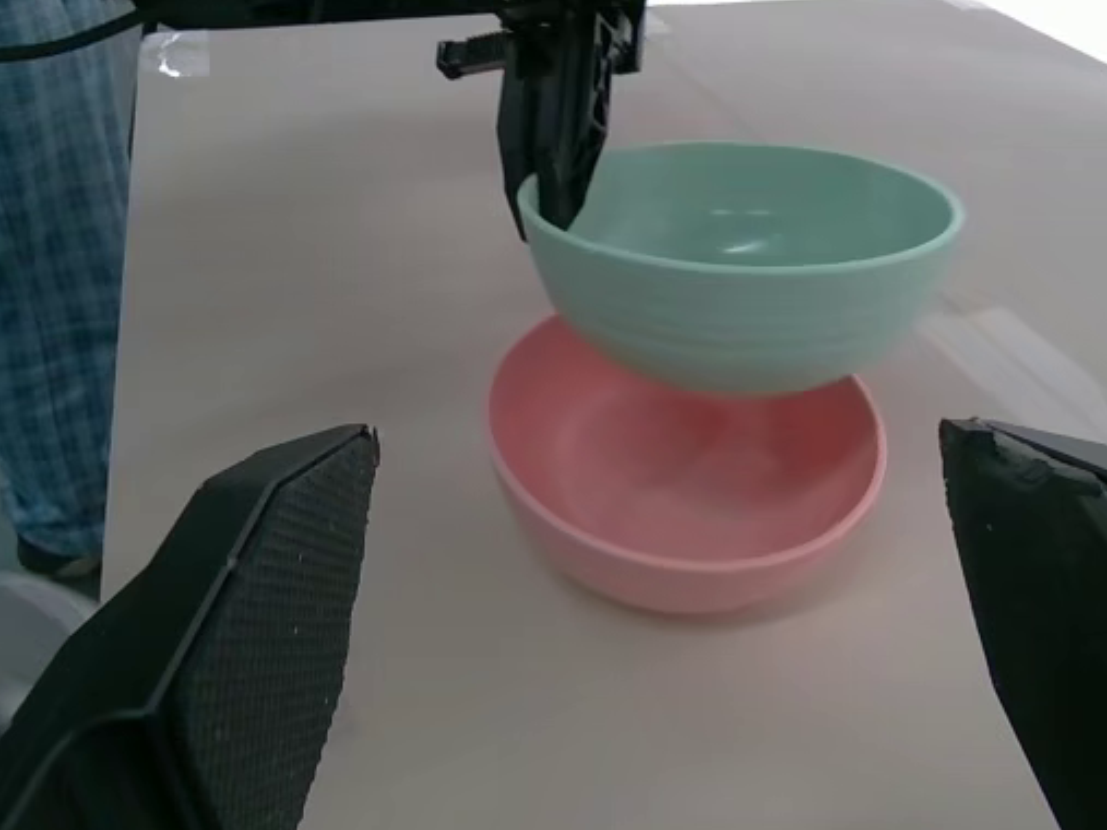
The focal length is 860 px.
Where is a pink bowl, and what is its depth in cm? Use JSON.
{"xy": [684, 503], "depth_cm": 31.4}
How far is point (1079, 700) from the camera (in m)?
0.072
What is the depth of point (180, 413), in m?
0.347
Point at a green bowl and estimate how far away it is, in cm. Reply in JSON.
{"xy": [791, 252], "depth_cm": 31.1}
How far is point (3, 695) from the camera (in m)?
0.366
